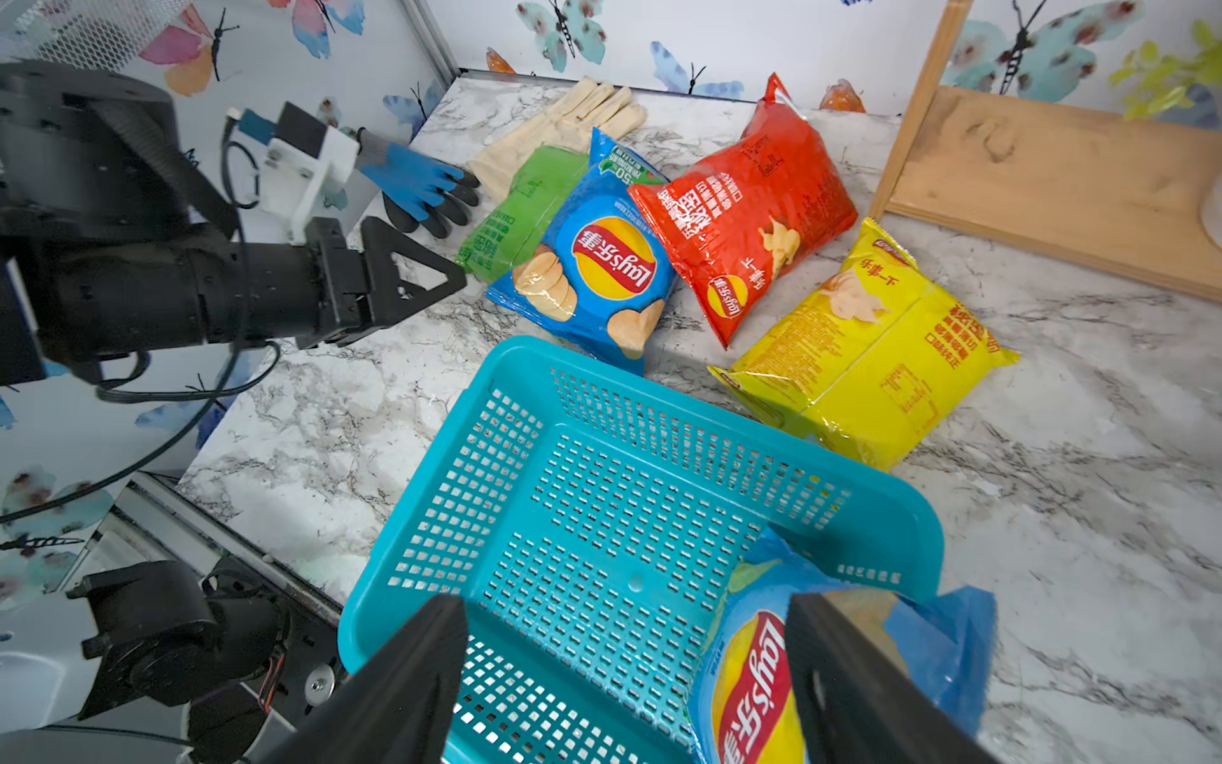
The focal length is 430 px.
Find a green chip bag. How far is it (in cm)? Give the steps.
Location: (506, 237)
Endpoints: (476, 277), (572, 152)
Size in pixels = √((572 − 476)² + (277 − 152)²) = 158 px
Real size ≈ 17.8 cm
Distance = focal length × real size ÷ size in pixels = 430 × 17.8 ÷ 158 = 48.4 cm
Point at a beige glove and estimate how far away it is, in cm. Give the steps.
Location: (562, 125)
Endpoints: (482, 190), (629, 89)
Size in pixels = √((629 − 482)² + (190 − 89)²) = 178 px
Real size ≈ 25.1 cm
Distance = focal length × real size ÷ size in pixels = 430 × 25.1 ÷ 178 = 60.6 cm
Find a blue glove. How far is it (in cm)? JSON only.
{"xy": [426, 186], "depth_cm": 60.6}
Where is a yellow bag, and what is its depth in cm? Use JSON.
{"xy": [867, 364], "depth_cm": 34.1}
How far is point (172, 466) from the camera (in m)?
0.570
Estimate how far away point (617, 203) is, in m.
0.422
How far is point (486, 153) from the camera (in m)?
0.637
